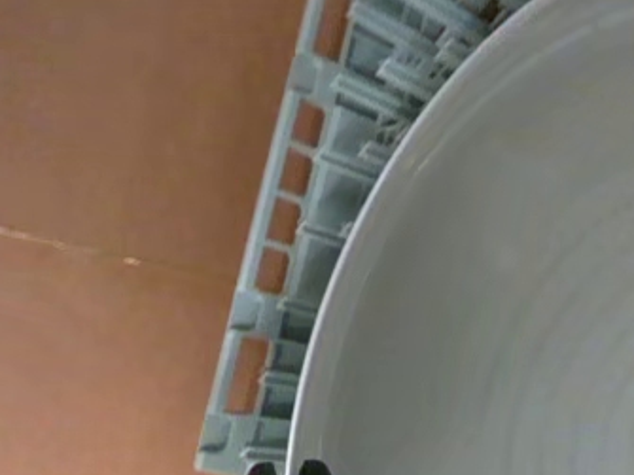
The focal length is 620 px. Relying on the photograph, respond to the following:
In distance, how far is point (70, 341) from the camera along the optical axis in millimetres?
516

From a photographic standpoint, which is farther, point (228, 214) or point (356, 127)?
point (228, 214)

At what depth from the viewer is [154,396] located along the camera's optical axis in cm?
55.6

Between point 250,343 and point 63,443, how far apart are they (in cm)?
20.3

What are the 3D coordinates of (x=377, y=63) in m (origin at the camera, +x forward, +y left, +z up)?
(0.504, -0.048, 0.139)

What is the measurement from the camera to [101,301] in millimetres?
527

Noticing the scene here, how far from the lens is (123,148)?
1.749ft

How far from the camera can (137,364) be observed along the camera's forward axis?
0.546 m

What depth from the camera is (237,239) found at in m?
0.591

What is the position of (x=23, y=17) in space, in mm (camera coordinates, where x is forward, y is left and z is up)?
(489, 233, 174)

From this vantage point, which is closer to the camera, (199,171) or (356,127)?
(356,127)

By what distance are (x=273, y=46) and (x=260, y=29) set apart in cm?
2.0

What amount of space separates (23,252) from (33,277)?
0.022 meters

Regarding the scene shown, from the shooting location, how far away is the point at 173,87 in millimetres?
553

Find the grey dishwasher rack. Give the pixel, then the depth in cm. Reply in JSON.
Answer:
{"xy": [286, 258], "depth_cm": 47.6}

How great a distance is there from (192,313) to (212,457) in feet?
0.521

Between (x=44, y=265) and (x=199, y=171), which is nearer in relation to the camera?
(x=44, y=265)

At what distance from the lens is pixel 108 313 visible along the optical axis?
0.531 metres

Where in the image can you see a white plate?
[598,296]
